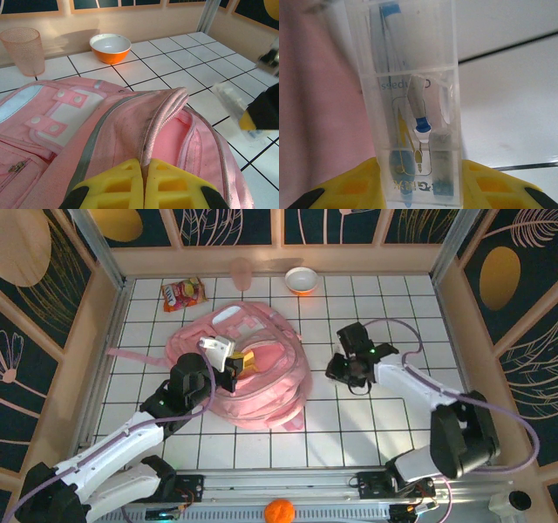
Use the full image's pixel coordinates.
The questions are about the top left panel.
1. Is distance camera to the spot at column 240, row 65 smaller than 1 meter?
Yep
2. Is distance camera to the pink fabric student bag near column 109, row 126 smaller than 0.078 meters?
Nope
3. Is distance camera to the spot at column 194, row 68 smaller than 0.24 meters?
Nope
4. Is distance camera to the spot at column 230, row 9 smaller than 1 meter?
Yep
